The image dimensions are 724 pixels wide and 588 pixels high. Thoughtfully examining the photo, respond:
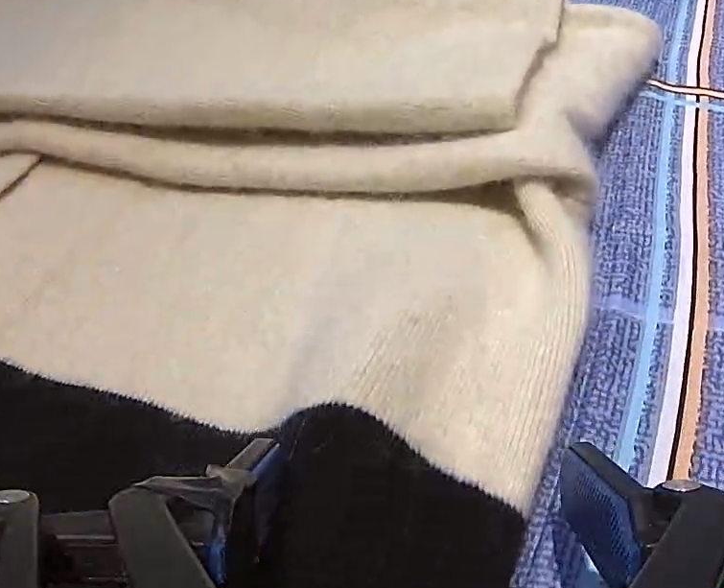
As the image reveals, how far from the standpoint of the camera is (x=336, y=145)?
288 millimetres

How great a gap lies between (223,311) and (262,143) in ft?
0.28

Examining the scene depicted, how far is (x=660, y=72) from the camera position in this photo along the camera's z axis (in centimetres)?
35.8

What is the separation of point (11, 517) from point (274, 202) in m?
0.21

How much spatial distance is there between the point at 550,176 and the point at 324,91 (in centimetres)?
10.1

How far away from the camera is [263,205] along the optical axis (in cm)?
28.1

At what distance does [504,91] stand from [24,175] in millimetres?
216

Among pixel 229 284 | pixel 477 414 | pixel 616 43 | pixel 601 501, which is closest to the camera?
pixel 601 501

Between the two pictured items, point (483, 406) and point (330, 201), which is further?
point (330, 201)

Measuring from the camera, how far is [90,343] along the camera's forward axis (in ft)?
0.77

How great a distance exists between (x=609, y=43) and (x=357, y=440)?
24.8cm

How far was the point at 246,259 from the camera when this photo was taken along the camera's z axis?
0.26m

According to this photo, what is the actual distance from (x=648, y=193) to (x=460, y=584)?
0.647 feet

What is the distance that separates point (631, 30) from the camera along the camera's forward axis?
1.116 feet

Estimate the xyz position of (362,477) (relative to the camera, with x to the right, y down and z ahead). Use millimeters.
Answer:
(0, 46, 179)

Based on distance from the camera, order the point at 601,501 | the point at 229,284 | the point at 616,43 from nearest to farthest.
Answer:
1. the point at 601,501
2. the point at 229,284
3. the point at 616,43

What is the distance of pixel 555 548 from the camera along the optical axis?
179 mm

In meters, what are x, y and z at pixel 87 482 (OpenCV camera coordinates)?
(-0.079, 0.053, 0.194)

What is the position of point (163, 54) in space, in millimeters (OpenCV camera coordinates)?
(-101, -118, 341)

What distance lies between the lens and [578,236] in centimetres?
24.4

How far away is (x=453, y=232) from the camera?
0.26 metres

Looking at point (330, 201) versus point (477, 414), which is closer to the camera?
point (477, 414)

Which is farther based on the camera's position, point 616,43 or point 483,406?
point 616,43
